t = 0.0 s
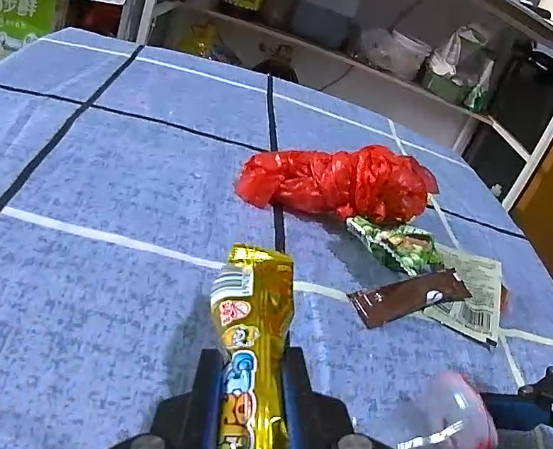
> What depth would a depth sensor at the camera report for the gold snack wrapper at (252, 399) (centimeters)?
9.9
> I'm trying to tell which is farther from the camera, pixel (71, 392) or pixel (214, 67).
pixel (214, 67)
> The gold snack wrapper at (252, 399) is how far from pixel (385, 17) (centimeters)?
134.7
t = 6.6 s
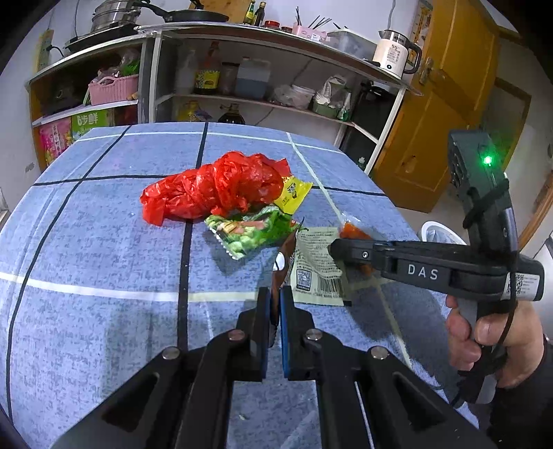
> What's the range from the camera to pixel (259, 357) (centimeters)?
7.1
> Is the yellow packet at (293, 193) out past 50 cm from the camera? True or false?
false
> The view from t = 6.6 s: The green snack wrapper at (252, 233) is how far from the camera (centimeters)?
15.1
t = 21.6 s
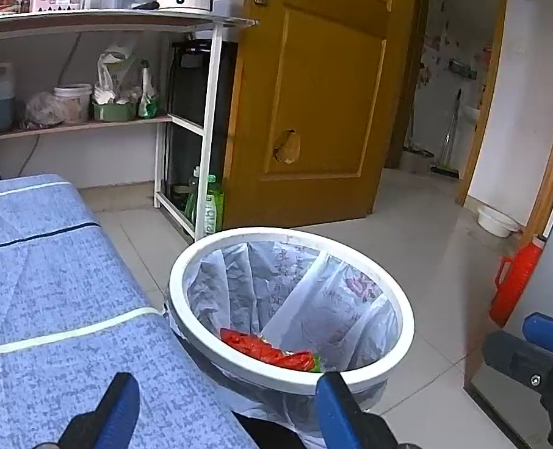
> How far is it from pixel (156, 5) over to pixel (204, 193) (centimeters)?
55.0
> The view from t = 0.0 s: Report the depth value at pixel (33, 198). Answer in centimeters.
21.8
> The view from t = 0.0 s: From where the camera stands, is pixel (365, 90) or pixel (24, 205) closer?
pixel (24, 205)
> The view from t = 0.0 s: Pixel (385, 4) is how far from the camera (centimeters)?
118.6
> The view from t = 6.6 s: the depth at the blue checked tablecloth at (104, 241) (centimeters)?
13.9
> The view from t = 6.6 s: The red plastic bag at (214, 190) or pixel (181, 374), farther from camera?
red plastic bag at (214, 190)
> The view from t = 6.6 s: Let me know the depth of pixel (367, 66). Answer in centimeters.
58.0
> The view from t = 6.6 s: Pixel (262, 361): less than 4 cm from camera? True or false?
false
